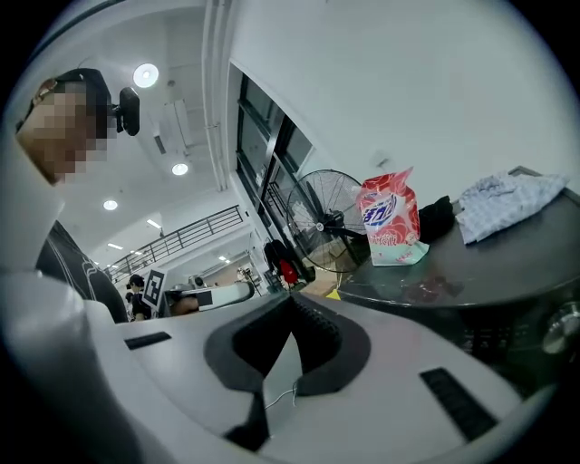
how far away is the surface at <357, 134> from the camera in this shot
79cm
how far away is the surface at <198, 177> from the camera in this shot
455cm
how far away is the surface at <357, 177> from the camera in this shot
96cm
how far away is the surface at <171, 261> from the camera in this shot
410cm
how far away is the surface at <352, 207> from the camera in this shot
86cm
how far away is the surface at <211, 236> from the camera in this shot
476cm
